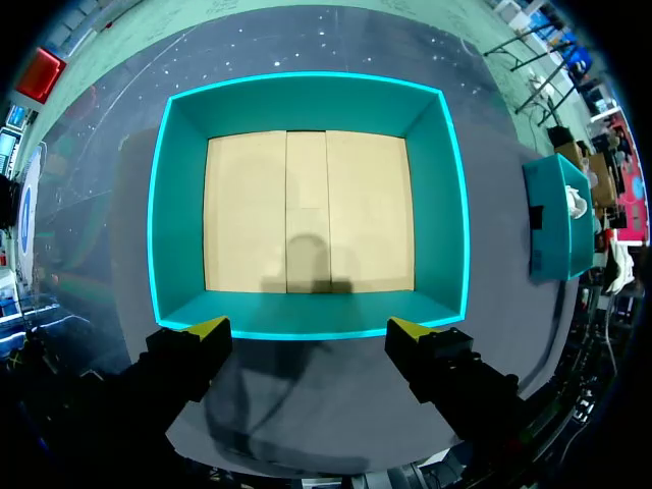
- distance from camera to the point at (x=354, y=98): 24.1 cm
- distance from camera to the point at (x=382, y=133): 32.8 cm
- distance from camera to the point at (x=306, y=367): 34.0 cm
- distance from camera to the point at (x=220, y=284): 32.6 cm
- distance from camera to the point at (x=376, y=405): 34.7 cm
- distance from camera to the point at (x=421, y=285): 31.3 cm
